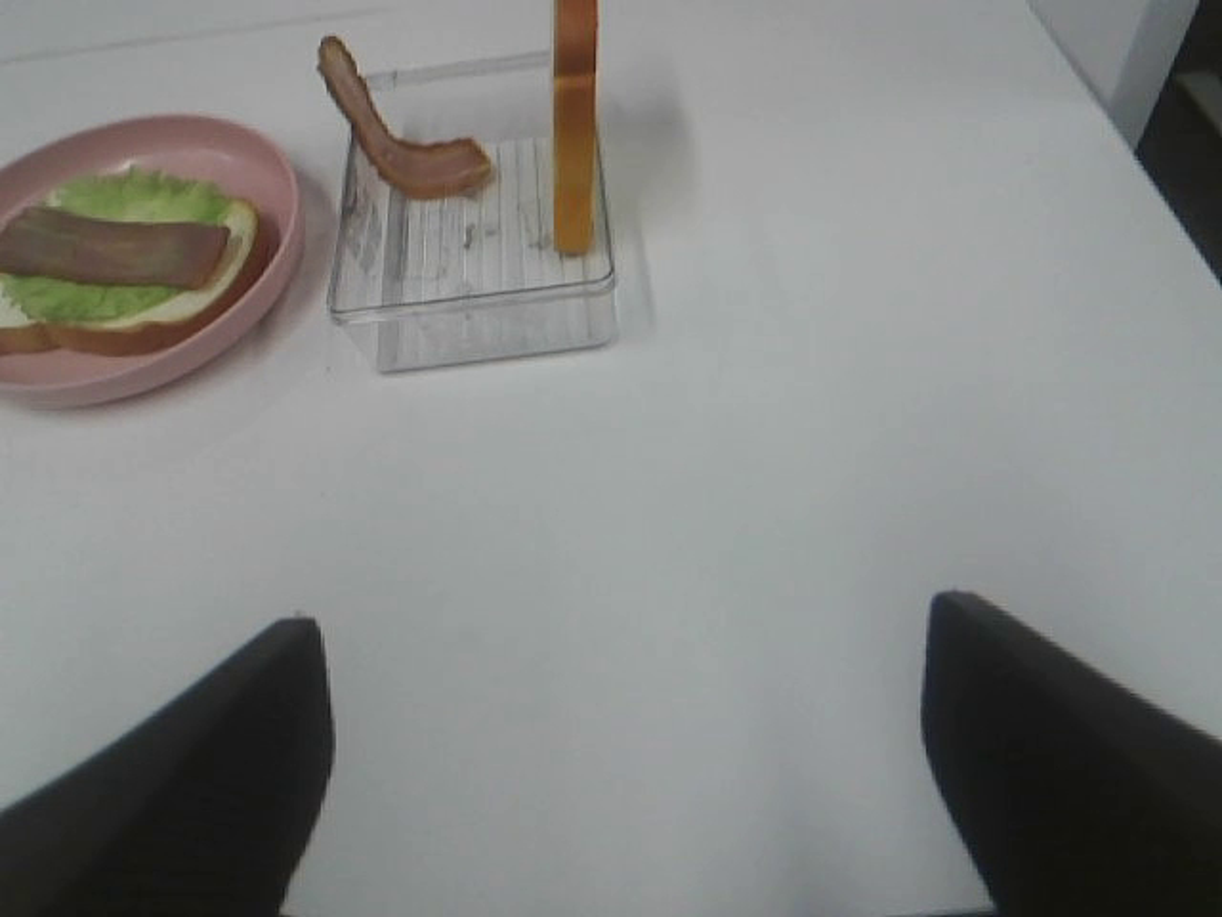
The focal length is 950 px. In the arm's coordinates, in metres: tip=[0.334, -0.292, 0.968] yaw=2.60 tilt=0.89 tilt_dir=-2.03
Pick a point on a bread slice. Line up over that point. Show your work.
Bread slice: at (155, 329)
Where the gripper would land: (661, 866)
Gap right in the image: about -0.241 m
Gap up in the image: about 0.243 m
Image right, in the arm's axes = (cos(yaw), sin(yaw)) = (cos(2.60), sin(2.60)) = (-0.857, 0.516)
Image up, in the arm's axes = (-sin(yaw), cos(yaw)) = (-0.516, -0.857)
Move = gap right * image right + gap up * image up = -0.241 * (-0.857, 0.516) + 0.243 * (-0.516, -0.857) = (0.081, -0.333) m
Target = tip + move = (0.334, -0.292) + (0.081, -0.333) = (0.415, -0.625) m
Length of the move = sqrt(0.081^2 + (-0.333)^2) = 0.343 m
Lined up before moving (within 0.02 m)? 0.343 >= 0.02, so no
